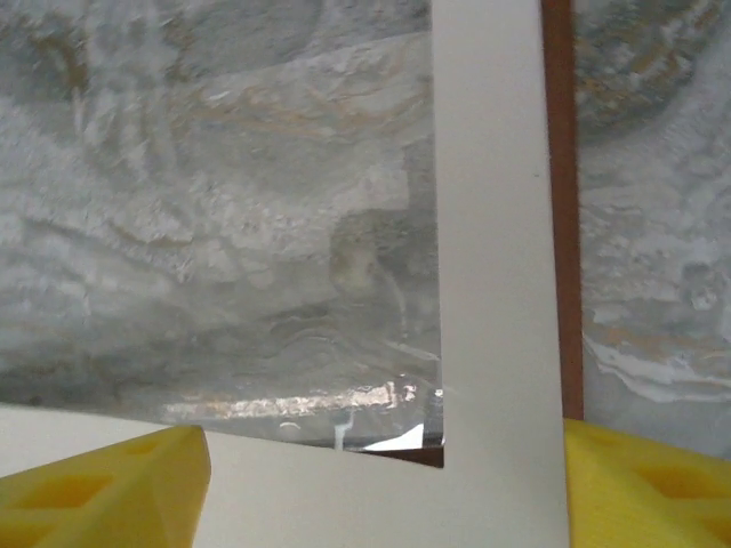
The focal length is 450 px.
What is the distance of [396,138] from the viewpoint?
17.9 cm

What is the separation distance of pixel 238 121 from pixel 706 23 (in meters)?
0.179

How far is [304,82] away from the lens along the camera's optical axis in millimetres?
178

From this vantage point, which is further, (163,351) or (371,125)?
(163,351)

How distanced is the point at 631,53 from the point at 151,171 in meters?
0.197

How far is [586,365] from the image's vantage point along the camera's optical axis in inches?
7.57

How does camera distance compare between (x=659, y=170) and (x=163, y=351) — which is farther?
(x=163, y=351)

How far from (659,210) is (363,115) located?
0.123 meters

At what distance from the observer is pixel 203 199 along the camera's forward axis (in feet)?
0.634

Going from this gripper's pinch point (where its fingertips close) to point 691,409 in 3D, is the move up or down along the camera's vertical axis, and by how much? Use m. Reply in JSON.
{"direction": "down", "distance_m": 0.023}

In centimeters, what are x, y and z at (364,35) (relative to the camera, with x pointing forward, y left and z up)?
(17.1, 0.1, 9.2)

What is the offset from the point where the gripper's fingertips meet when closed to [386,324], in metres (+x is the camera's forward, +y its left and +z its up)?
(0.105, -0.008, 0.013)

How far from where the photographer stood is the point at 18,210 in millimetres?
203

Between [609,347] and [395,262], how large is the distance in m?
0.098

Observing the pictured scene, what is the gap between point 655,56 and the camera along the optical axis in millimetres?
163

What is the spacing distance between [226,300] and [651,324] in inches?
7.26

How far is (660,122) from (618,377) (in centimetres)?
10.5

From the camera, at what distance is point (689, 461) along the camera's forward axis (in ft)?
0.231

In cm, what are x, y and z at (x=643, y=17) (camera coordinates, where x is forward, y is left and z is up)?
(16.0, -10.0, 9.3)

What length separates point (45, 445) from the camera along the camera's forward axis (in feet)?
0.729

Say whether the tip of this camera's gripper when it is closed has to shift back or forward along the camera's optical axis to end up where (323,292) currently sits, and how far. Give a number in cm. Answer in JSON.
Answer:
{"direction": "forward", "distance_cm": 10.4}

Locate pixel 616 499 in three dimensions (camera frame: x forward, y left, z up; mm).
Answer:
(65, -37, -33)

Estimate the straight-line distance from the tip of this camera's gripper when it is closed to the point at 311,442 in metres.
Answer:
0.134

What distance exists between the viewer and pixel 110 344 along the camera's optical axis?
0.215m

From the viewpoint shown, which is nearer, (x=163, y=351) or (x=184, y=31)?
(x=184, y=31)
